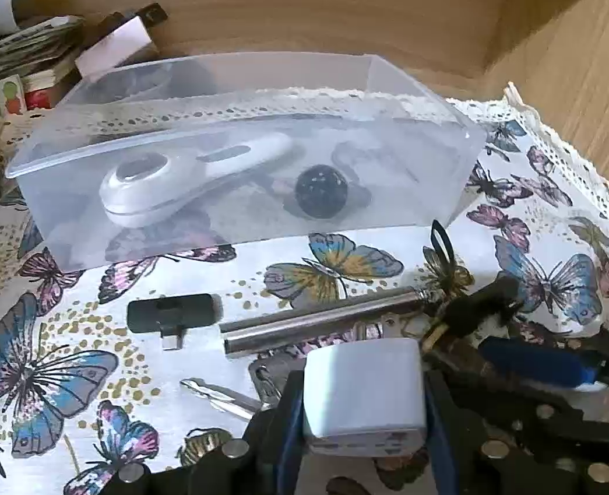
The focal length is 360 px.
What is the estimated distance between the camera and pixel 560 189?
308 millimetres

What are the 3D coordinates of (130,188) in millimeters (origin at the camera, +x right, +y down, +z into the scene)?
(-84, -30, 156)

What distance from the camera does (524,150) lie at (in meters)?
0.356

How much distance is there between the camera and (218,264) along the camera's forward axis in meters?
0.190

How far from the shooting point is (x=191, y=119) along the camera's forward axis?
0.313 m

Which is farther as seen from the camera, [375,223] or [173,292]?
[375,223]

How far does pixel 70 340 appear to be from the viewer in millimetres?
147

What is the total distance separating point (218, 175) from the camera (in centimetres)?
16.7

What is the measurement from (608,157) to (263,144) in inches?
13.56

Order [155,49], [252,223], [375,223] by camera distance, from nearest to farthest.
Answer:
1. [252,223]
2. [375,223]
3. [155,49]

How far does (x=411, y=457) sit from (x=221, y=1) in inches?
16.78

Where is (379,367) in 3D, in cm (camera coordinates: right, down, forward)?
(2.1, 3.4, 9.7)

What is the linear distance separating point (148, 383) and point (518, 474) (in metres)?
0.141

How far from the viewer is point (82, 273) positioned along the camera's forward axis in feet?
0.580

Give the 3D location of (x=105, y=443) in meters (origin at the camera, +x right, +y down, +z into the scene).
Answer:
(-0.087, 0.076, 0.116)

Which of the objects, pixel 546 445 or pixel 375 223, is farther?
pixel 375 223

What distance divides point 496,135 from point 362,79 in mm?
179

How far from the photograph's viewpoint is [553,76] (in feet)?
1.024

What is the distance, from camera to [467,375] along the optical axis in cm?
13.2

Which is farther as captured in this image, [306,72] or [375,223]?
[306,72]

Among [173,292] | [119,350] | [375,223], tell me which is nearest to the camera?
[119,350]

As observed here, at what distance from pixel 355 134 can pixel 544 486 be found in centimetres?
16.1

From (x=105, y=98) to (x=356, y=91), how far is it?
0.792 ft
